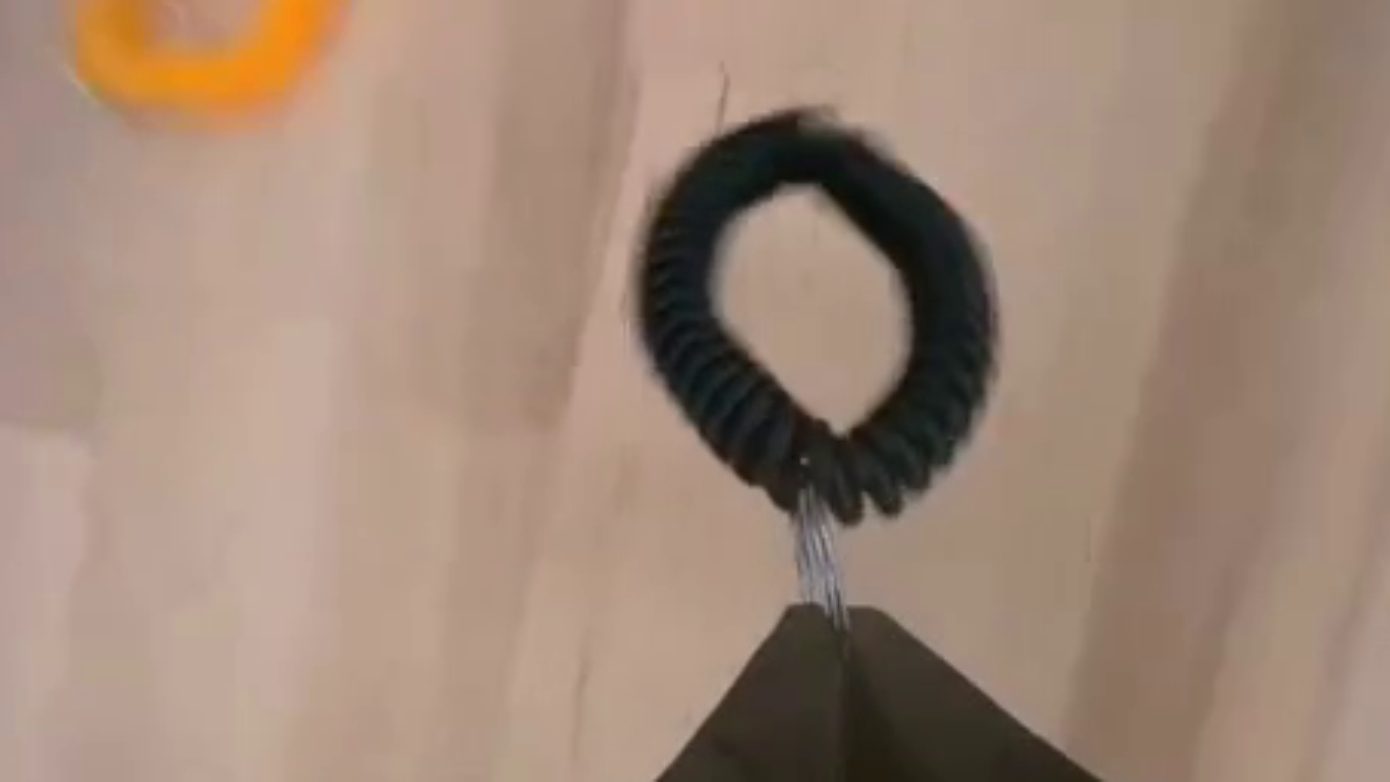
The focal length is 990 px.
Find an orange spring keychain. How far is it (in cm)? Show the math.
Pixel: (160, 77)
Edges: (74, 21), (334, 21)
Size in the image = 334 − 74 = 260 px
Actual size ≈ 5.0 cm
Distance from the camera = focal length × actual size / size in the image = 990 × 5.0 / 260 = 19.0 cm
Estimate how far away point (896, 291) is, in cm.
18.6
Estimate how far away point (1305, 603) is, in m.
0.191
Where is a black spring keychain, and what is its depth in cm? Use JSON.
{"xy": [826, 471], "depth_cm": 12.6}
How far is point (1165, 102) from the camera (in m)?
0.182
